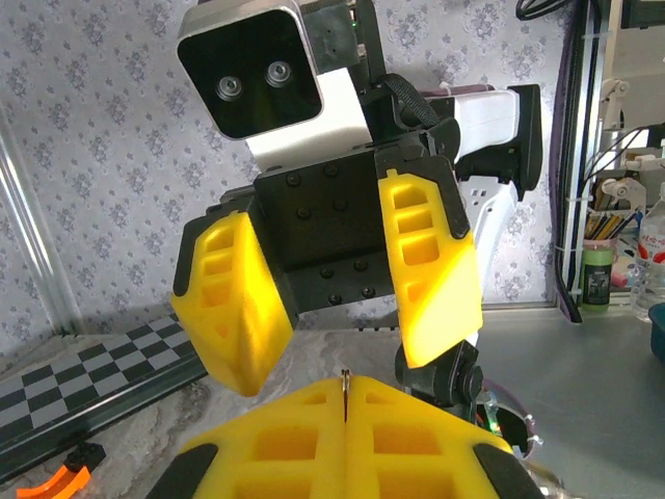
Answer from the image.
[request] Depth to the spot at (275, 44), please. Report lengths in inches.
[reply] 5.2
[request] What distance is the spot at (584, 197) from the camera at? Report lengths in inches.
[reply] 25.7
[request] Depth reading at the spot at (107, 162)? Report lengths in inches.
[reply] 30.2
